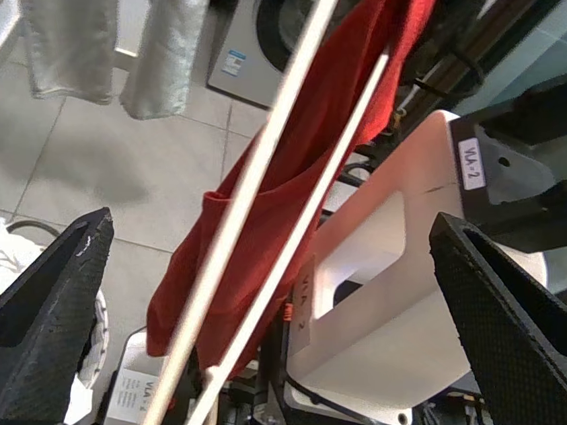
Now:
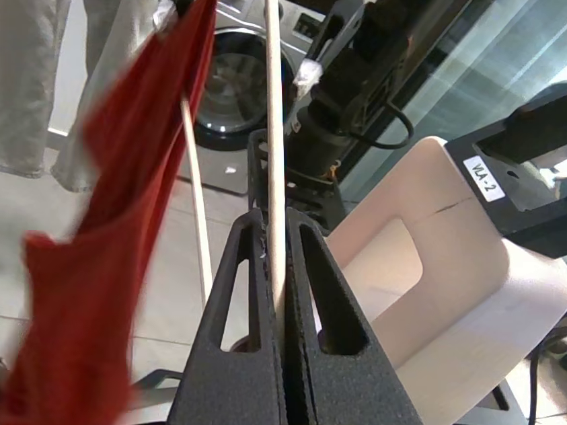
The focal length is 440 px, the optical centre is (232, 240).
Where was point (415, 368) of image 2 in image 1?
[384, 340]
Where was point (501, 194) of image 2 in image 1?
[481, 183]
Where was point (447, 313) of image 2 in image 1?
[411, 292]
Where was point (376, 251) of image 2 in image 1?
[383, 219]
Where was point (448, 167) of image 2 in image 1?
[446, 146]
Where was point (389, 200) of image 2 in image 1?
[396, 171]
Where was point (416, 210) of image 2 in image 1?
[413, 186]
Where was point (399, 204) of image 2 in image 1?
[402, 177]
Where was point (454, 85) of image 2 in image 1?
out of view
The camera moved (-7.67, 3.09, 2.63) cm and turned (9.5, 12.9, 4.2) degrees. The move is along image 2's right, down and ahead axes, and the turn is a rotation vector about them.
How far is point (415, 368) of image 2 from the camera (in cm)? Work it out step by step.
Match in image 1: (384, 340)
Lens distortion: small
Corrected for the turn = (384, 340) rotated by (-9.5, -12.9, -4.2) degrees = (294, 405)
Disparity in x = 294 - 415 = -121 px
Pixels from centre = 294 - 232 = 62 px
Depth = (focal length × move right - pixels from centre × move ahead) / disparity = (440 × (-7.67) - 62 × 2.63) / (-121) = (-3374.8 - 163.06) / (-121) = -3537.86 / (-121) = 29.2 cm
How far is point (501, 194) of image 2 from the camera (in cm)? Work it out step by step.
Match in image 1: (481, 183)
Lens distortion: small
Corrected for the turn = (481, 183) rotated by (-9.5, -12.9, -4.2) degrees = (360, 245)
Disparity in x = 360 - 501 = -141 px
Pixels from centre = 360 - 232 = 128 px
Depth = (focal length × move right - pixels from centre × move ahead) / disparity = (440 × (-7.67) - 128 × 2.63) / (-141) = (-3374.8 - 336.64) / (-141) = -3711.44 / (-141) = 26.3 cm
